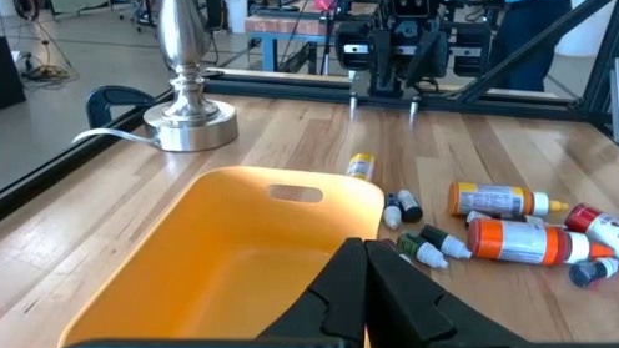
### Please verify whether the lens is less than 20 centimeters from the spot at pixel (242, 195). True or false?
False

### Please verify whether the lens is less than 20 centimeters from the orange tray at (217, 262). True or false?
False

### Please verify whether the lens is less than 8 centimeters from the spot at pixel (414, 333). True or false?
True

### Please verify whether the lens is less than 300 centimeters from the spot at pixel (270, 35). True or false?
True

